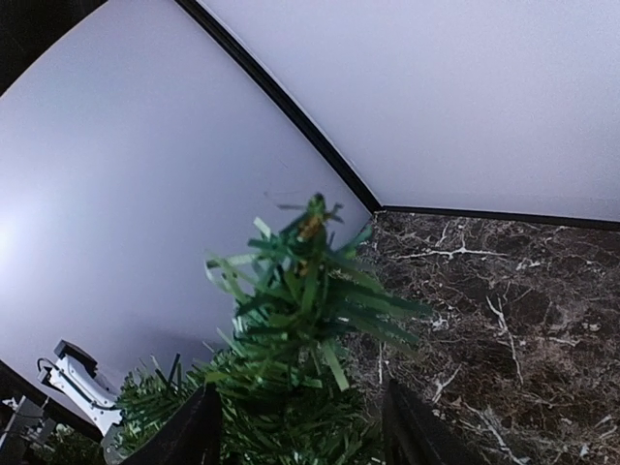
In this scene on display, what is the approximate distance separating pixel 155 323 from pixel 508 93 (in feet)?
2.820

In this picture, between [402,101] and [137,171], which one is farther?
[137,171]

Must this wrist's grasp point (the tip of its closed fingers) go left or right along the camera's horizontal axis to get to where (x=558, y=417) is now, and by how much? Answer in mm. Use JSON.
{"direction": "right", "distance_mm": 311}

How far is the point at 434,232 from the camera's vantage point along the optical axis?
688 mm

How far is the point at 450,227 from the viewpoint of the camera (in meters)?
0.660

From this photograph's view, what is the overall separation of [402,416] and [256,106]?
0.833 meters

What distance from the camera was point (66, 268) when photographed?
25.05 inches

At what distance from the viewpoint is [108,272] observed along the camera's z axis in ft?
2.248

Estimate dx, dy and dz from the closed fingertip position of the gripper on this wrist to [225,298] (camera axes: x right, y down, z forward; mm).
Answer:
(-192, 114, 723)

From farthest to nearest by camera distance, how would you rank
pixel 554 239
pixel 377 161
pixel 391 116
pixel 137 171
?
pixel 377 161 > pixel 137 171 > pixel 391 116 > pixel 554 239

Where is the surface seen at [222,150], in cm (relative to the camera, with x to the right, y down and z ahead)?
(-19.3, -20.2, 78.1)

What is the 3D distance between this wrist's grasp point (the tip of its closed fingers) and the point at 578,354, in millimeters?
429

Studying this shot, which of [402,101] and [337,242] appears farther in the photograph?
[337,242]

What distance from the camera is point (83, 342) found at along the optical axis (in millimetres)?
662

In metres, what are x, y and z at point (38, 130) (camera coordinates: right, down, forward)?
(-0.606, -0.238, 0.575)

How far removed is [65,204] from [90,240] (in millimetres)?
104

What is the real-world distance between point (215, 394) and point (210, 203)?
727 millimetres

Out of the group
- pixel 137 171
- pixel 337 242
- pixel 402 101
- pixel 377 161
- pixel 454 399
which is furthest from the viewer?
pixel 337 242

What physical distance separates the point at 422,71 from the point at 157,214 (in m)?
0.631

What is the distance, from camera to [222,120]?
77.3 cm

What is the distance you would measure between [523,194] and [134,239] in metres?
0.826

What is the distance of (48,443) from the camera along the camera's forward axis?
0.663 metres

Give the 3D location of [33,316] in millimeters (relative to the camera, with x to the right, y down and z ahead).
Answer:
(-642, 199, 600)

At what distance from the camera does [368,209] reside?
3.221 feet

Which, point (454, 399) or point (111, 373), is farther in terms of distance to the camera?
point (111, 373)

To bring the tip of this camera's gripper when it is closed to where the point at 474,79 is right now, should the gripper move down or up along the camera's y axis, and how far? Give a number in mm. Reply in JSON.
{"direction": "up", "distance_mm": 283}

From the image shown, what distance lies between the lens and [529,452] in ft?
0.886
